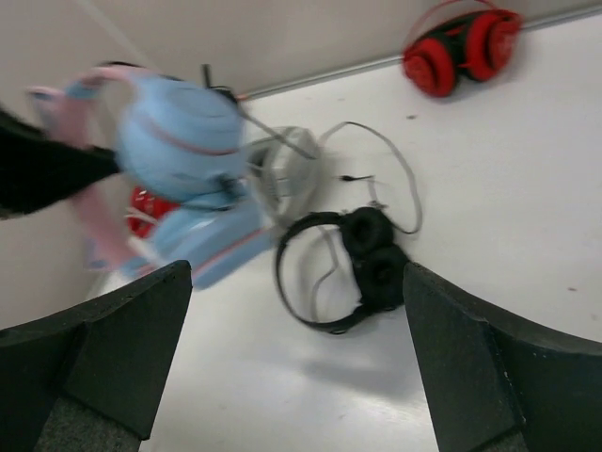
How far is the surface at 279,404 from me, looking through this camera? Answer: Approx. 436 millimetres
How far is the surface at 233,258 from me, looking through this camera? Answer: Approx. 244 millimetres
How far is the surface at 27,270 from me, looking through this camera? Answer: Approx. 704 millimetres
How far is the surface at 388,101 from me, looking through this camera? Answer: Approx. 630 millimetres
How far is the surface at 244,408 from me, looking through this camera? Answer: Approx. 454 millimetres
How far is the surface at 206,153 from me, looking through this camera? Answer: Approx. 227 millimetres
